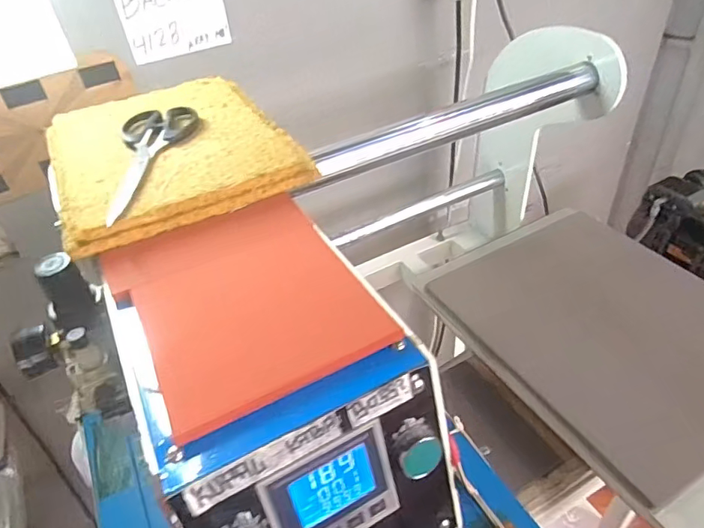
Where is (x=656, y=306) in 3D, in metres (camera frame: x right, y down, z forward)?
(0.510, 0.071, 0.837)

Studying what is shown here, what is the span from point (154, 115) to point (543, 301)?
710 mm

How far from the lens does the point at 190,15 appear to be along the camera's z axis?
2.574 feet

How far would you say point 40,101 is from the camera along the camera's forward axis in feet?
2.44

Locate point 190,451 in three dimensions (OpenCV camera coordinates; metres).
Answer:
(-0.083, 0.096, 0.256)

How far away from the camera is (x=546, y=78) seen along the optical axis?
0.88m

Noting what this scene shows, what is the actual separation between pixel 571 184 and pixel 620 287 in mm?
958

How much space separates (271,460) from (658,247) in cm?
138.1

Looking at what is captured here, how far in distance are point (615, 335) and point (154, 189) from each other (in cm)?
77.3

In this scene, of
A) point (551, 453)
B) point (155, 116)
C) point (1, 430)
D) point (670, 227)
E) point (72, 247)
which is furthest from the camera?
point (670, 227)

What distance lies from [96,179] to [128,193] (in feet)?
0.17

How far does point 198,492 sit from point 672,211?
1.37m

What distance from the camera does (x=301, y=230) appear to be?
392mm

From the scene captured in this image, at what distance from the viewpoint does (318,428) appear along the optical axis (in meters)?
0.27

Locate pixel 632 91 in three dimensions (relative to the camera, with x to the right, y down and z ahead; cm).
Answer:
(87.0, -53.4, 154.9)

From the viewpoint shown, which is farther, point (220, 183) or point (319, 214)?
point (319, 214)

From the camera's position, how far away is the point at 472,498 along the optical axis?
541 millimetres

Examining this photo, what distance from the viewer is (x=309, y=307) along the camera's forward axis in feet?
1.09

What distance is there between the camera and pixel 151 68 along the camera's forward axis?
797 mm

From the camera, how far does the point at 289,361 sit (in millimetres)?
300

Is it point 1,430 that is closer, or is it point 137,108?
point 137,108

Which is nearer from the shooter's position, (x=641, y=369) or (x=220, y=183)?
(x=220, y=183)

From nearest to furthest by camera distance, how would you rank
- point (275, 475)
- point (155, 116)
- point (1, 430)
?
point (275, 475), point (155, 116), point (1, 430)
